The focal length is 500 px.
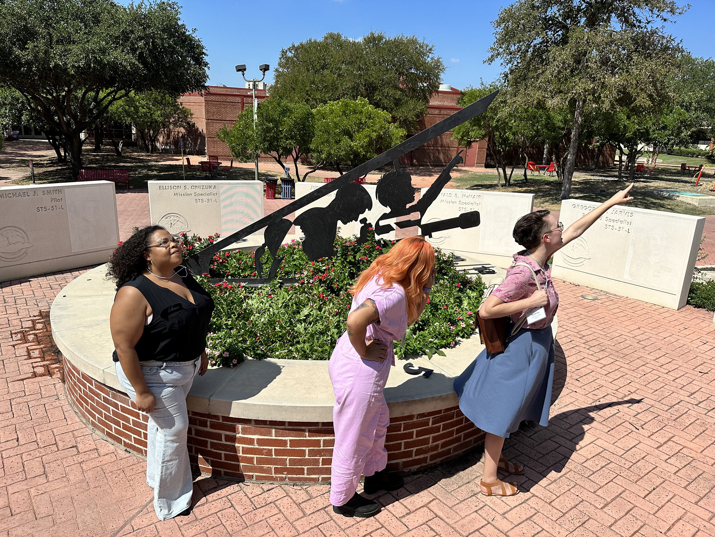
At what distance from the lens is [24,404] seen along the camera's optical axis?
4.36 meters

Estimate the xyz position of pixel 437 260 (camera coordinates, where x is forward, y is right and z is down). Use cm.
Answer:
(628, 101, -11)

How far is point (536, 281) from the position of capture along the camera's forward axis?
3.00 metres

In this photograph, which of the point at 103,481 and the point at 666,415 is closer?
the point at 103,481

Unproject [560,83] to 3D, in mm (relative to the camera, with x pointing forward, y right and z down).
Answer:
(17453, 7110, -6471)

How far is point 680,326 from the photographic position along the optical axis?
22.5 feet

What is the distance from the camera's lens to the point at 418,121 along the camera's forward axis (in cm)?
3616

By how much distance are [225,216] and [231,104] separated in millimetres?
30038

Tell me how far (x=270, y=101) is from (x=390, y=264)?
18.6 meters

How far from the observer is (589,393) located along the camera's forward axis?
4922mm

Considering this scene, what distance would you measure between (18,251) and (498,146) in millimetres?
20507

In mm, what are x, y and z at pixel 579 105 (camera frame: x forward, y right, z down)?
(17984, 8023, -5880)

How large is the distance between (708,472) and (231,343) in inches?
149

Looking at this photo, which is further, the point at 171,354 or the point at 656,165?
the point at 656,165

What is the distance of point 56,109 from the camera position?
68.8 feet

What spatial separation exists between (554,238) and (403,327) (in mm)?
1126

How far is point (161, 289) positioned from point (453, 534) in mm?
2280

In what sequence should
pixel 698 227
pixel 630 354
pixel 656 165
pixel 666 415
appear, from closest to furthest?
pixel 666 415, pixel 630 354, pixel 698 227, pixel 656 165

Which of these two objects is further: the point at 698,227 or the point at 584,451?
the point at 698,227

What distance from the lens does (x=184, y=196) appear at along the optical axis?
8.93 m

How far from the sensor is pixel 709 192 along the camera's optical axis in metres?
24.5

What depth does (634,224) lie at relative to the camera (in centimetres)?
779

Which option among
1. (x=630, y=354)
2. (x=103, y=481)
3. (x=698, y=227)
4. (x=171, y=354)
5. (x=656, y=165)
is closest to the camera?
(x=171, y=354)
